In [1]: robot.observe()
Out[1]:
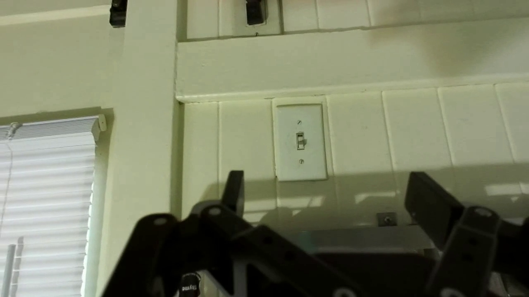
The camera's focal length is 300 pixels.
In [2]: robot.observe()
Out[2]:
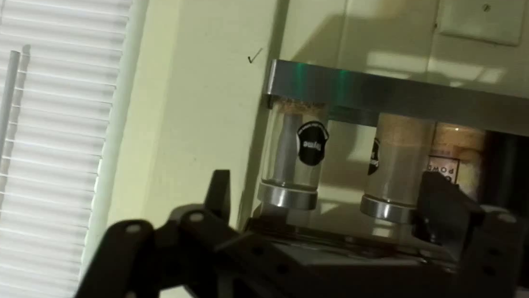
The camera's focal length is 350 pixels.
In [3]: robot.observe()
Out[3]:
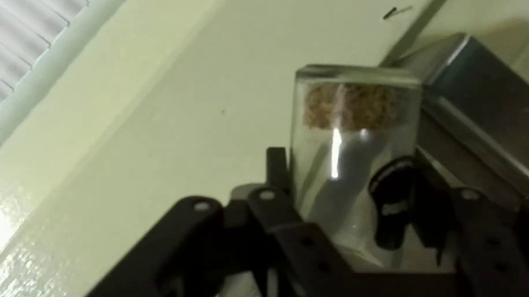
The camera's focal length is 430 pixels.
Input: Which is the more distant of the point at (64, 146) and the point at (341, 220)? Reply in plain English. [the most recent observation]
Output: Comparing how far the point at (64, 146) and the point at (341, 220) are from the camera, the farther is the point at (64, 146).
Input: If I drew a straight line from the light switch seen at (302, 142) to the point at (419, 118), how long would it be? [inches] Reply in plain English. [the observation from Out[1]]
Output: Measured point to point, the light switch seen at (302, 142) and the point at (419, 118) are 6.8 inches apart.
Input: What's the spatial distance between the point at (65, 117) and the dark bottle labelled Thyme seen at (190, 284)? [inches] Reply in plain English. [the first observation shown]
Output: Measured point to point, the point at (65, 117) and the dark bottle labelled Thyme seen at (190, 284) are 17.2 inches apart.
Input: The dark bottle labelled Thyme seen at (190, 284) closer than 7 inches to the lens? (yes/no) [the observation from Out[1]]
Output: No.
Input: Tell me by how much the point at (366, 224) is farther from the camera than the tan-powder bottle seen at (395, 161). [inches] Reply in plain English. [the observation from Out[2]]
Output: From the viewpoint, the point at (366, 224) is farther than the tan-powder bottle seen at (395, 161) by approximately 1.8 inches.
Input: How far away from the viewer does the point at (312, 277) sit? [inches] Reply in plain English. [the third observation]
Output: In camera coordinates, the point at (312, 277) has a depth of 3.4 inches.
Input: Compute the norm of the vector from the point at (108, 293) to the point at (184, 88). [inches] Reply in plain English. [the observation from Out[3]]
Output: In the real scene, the point at (108, 293) and the point at (184, 88) are separated by 5.8 inches, point to point.
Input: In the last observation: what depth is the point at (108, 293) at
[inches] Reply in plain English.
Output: The camera depth at the point at (108, 293) is 3.5 inches.
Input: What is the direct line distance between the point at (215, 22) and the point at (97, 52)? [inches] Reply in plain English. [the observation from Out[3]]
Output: The point at (215, 22) and the point at (97, 52) sit about 6.4 inches from each other.
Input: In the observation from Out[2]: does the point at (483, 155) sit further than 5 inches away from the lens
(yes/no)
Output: Yes.
